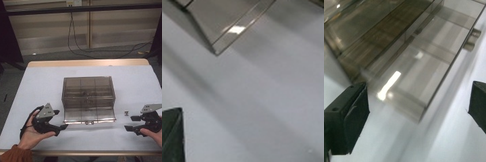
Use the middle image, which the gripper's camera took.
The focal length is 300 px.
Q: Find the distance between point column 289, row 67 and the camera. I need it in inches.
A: 6.5
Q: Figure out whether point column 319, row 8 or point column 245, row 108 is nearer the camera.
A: point column 245, row 108
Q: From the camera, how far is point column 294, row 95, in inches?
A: 6.1
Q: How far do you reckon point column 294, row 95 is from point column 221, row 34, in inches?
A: 2.0
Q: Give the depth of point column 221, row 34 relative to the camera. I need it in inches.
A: 5.3
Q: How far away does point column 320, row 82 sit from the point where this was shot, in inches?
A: 6.1
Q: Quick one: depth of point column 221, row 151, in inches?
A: 5.8
